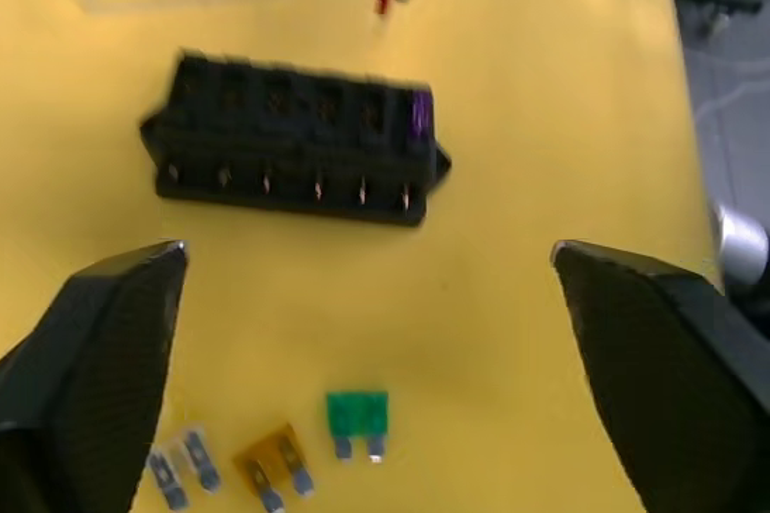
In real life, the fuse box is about 107 mm long.
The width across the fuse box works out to 46 mm.
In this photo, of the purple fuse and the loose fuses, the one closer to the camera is the loose fuses.
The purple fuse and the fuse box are 42 mm apart.
